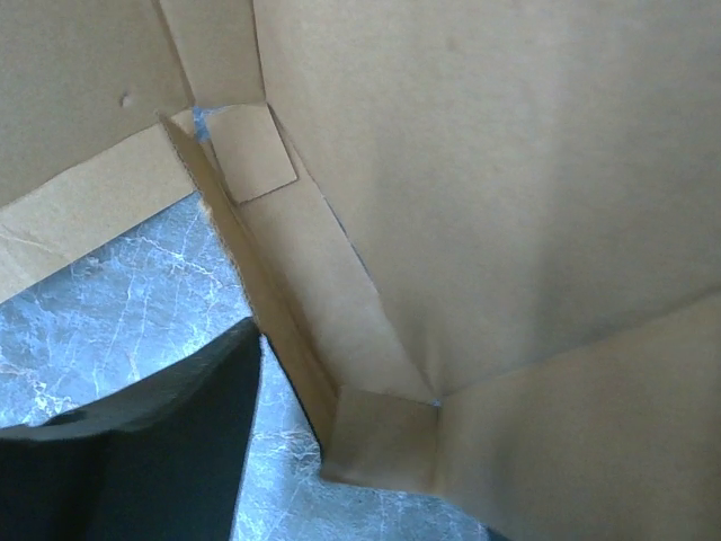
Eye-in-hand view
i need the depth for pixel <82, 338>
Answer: approx. 7.2 inches
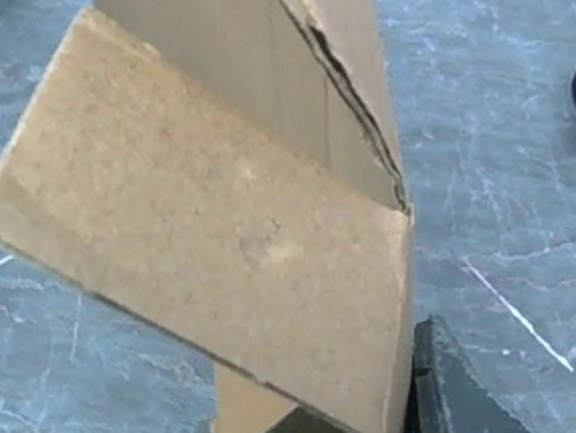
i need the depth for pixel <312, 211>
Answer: approx. 3.8 inches
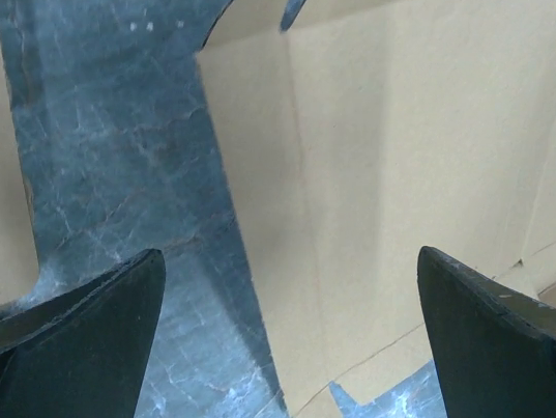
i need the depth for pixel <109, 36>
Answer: approx. 7.7 inches
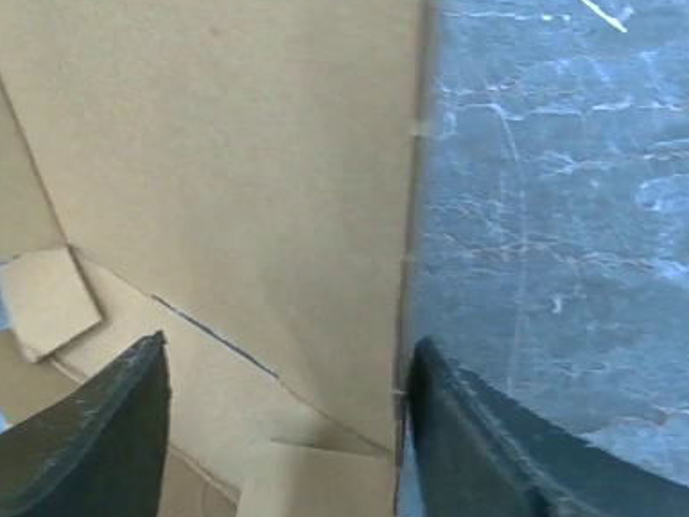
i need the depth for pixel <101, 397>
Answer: approx. 4.2 inches
